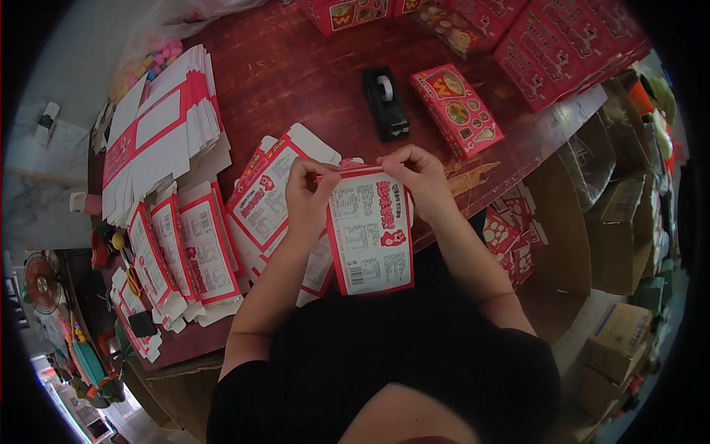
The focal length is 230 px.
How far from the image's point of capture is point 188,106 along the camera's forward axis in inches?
14.24

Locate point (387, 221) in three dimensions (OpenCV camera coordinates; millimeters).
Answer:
(55, 6, 324)

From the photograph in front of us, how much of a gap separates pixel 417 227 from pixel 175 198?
0.49 meters

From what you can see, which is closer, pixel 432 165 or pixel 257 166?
pixel 432 165

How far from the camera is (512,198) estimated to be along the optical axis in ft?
2.91

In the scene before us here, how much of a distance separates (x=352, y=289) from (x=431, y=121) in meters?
0.38

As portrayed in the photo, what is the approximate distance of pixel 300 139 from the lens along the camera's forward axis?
44.1cm

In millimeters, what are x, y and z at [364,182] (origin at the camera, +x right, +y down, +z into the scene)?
(20, -47, 308)

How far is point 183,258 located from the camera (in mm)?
340

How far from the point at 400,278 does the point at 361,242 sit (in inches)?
3.62

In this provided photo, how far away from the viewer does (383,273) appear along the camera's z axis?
345 mm

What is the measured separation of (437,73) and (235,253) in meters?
0.58

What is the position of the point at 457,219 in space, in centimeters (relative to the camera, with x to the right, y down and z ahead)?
(14.5, 0.4, 28.2)

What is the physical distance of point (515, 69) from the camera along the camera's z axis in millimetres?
388

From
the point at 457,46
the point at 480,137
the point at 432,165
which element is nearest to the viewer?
the point at 432,165

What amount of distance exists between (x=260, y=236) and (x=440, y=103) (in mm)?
449

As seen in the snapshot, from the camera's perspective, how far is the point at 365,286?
0.35 metres

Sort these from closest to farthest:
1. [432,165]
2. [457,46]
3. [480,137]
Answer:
[432,165] → [480,137] → [457,46]

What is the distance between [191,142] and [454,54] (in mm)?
667

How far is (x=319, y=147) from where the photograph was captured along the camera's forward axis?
1.426 feet

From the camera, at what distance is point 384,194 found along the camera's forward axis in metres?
0.31

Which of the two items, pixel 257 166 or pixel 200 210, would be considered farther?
pixel 257 166
